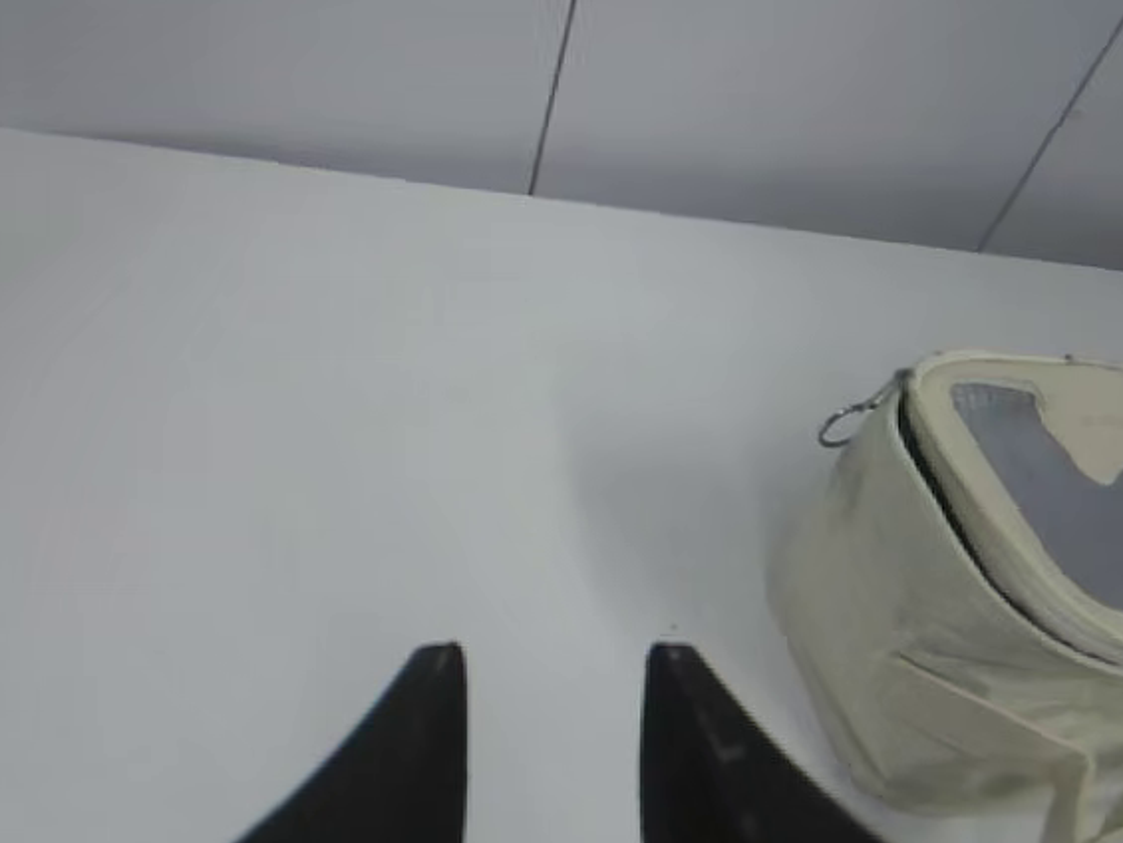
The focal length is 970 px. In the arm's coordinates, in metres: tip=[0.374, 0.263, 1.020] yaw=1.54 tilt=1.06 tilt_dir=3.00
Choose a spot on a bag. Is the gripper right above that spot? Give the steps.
Bag: at (966, 587)
Going straight down, the gripper lands: below the image
Offset right in the image ≈ 0.175 m
Offset up in the image ≈ 0.128 m
Image right, in the arm's axes = (cos(yaw), sin(yaw)) = (cos(1.54), sin(1.54)) = (0.031, 1.000)
Image up, in the arm's axes = (-sin(yaw), cos(yaw)) = (-1.000, 0.031)
Move = offset right × image right + offset up × image up = 0.175 × (0.031, 1.000) + 0.128 × (-1.000, 0.031) = (-0.123, 0.179) m
New position = tip + move = (0.374, 0.263) + (-0.123, 0.179) = (0.251, 0.442) m
Distance to move = √((-0.123)² + 0.179²) = 0.217 m
Lined up (within 0.02 m)? 0.217 ≥ 0.02, so no
